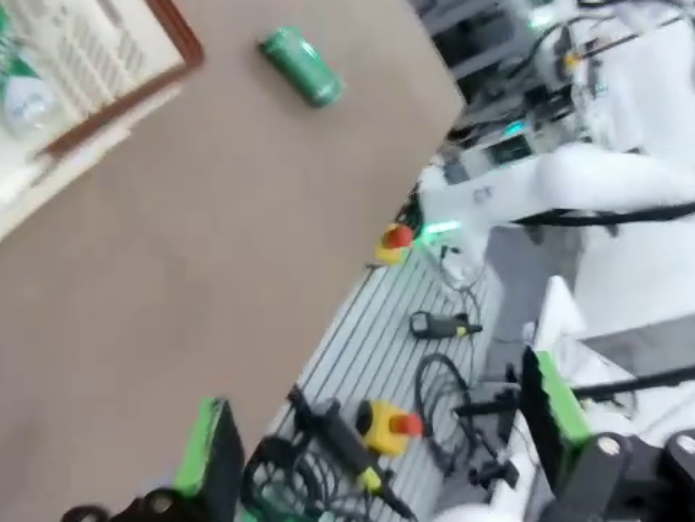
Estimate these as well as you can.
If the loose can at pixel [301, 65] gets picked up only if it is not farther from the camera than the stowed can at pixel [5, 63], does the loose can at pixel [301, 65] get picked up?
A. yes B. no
B

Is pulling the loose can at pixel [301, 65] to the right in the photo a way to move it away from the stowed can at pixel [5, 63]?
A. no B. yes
B

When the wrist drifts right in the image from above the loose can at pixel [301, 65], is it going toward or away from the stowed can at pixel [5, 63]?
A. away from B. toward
A

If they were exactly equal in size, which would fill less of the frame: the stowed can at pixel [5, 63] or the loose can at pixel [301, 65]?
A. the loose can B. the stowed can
A

